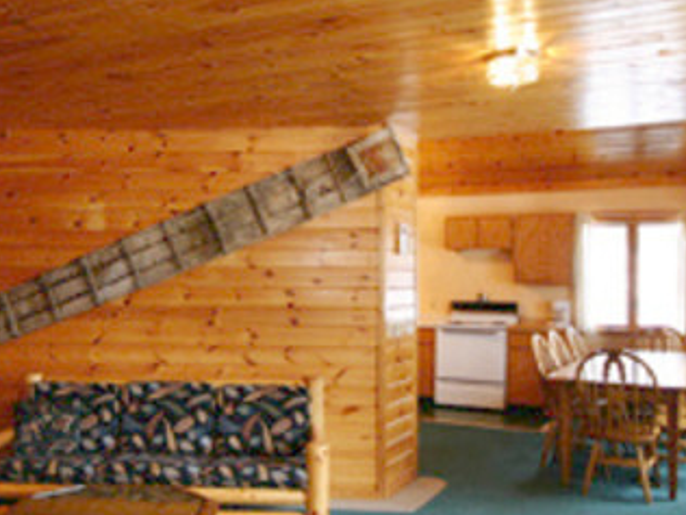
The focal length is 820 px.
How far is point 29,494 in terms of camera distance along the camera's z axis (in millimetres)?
4184

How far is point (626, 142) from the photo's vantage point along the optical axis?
7649 millimetres

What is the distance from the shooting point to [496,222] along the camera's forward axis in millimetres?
8678

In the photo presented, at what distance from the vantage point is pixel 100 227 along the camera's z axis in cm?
517

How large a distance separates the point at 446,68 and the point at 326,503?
225 centimetres

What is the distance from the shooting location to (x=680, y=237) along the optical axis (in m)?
8.39

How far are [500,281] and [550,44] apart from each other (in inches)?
217

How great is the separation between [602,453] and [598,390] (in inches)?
38.8

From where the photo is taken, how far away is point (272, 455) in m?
4.60

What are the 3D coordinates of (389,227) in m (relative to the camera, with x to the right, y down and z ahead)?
(0.28, -0.19, 5.33)

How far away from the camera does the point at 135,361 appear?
5190 millimetres

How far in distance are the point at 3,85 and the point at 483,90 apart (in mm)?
2475

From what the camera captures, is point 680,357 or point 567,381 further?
point 680,357

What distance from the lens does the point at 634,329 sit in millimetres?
8340

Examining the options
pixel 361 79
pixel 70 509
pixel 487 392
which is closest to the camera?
pixel 70 509

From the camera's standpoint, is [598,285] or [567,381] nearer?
[567,381]

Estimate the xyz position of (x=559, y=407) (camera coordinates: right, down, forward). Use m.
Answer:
(1.43, 1.01, 5.71)

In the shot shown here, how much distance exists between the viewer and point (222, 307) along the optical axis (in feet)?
17.1

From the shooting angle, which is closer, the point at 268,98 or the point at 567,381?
the point at 268,98

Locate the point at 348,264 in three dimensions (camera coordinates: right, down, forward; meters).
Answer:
(0.02, 0.04, 5.21)

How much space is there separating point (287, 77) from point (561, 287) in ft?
17.4

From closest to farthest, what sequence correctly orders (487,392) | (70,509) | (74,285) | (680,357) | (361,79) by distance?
(70,509) → (361,79) → (74,285) → (680,357) → (487,392)

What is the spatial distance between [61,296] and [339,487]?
214 centimetres
